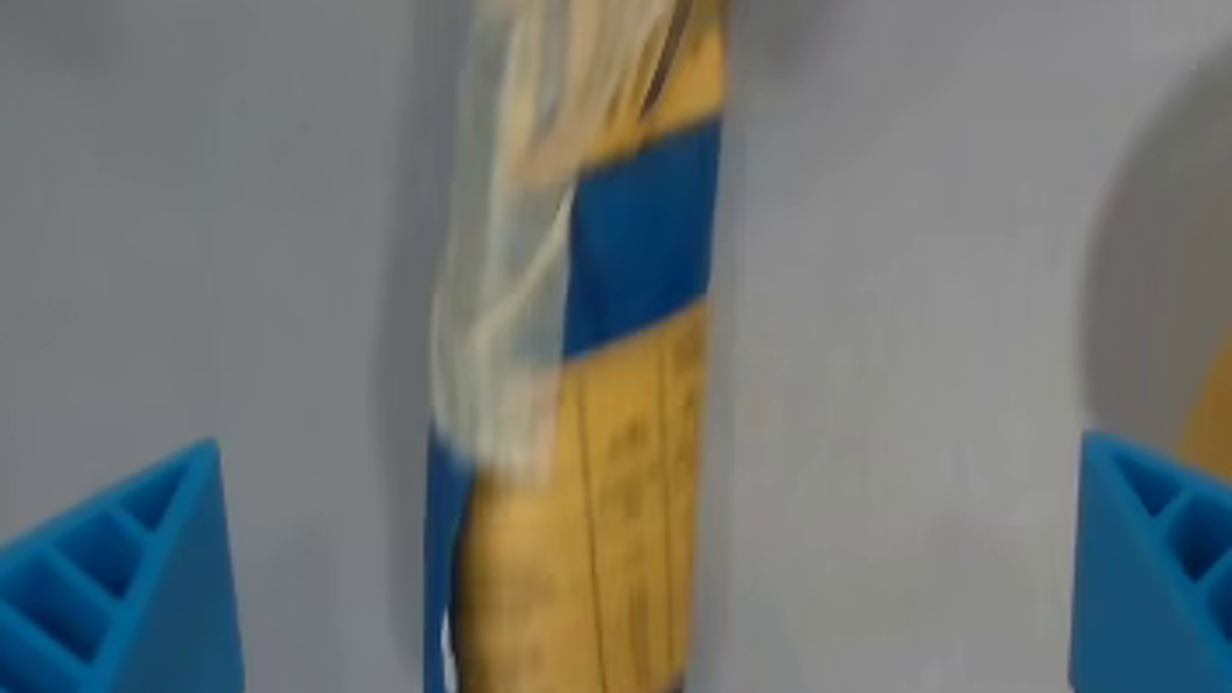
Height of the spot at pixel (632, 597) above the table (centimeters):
3
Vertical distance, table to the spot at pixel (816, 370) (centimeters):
0
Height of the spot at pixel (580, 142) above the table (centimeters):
3
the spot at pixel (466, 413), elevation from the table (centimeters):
4
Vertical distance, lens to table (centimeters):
27
